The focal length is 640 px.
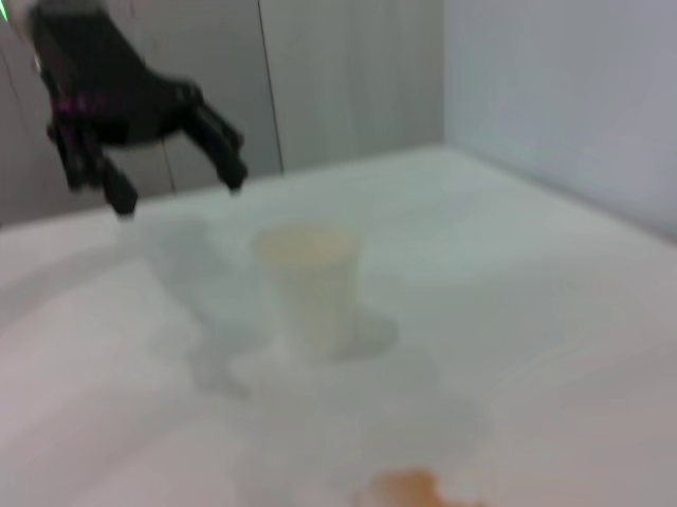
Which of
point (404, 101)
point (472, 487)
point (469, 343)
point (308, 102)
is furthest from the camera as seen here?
point (308, 102)

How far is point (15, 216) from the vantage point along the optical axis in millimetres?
1620

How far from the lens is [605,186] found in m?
0.632

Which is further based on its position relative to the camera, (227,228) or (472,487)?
(227,228)

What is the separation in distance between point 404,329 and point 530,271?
0.141m

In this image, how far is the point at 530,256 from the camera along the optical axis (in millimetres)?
578

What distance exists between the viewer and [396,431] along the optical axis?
37.8 centimetres

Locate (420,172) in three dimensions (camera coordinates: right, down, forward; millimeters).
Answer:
(94, -104, 807)

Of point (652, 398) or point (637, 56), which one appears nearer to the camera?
point (652, 398)

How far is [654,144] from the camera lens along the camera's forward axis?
0.566m

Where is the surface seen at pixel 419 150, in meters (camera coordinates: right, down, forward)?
(0.103, -0.146, 0.893)

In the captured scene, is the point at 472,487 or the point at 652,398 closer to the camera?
the point at 472,487

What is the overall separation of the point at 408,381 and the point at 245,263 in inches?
9.16

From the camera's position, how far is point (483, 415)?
38.7 centimetres

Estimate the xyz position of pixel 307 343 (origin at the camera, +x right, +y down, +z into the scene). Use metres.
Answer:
(-0.026, 0.059, 0.428)

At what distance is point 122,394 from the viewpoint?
0.426 m

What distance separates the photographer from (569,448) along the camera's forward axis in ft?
1.178

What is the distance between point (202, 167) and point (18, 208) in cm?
46.0

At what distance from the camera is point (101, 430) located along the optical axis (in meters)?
0.395

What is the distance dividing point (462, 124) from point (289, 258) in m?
0.486

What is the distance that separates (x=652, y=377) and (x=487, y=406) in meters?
0.110

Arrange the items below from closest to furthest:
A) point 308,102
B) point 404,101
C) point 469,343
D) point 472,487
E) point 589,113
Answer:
point 472,487 < point 469,343 < point 589,113 < point 404,101 < point 308,102

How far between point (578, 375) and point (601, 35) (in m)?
0.347
